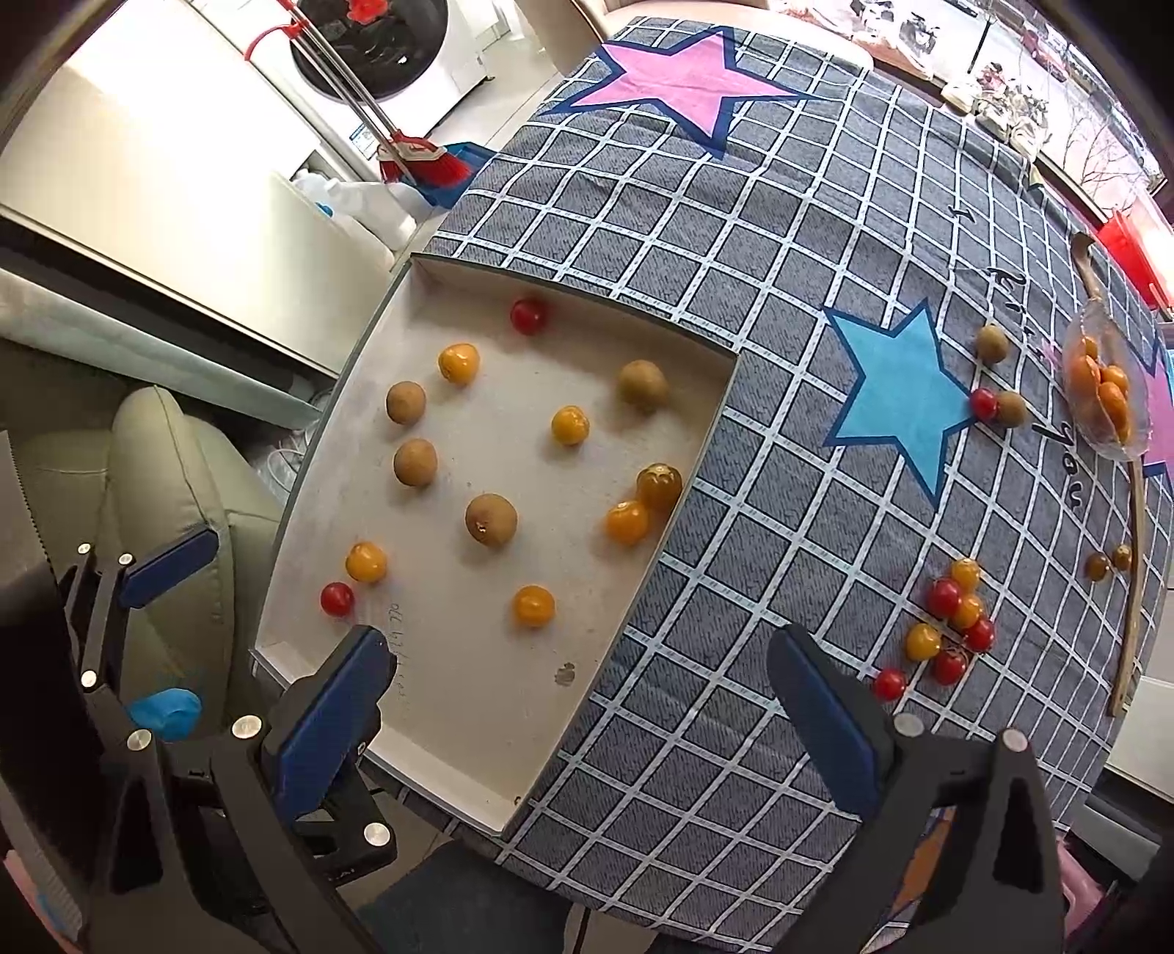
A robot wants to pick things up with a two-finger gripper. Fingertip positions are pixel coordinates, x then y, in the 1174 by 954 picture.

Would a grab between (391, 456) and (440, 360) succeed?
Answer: No

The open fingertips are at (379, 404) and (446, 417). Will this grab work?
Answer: Yes

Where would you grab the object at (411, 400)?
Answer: [[394, 440], [431, 373]]

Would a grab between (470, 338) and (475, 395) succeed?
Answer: Yes

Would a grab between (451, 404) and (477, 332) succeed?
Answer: Yes

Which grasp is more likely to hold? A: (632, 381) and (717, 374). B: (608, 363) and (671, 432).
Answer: B

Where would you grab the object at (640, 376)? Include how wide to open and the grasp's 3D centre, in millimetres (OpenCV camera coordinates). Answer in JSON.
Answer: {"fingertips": [[599, 396], [685, 388]], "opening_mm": 46, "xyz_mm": [36, -58, 236]}

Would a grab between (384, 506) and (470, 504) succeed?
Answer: No

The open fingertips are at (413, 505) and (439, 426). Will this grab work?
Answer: Yes

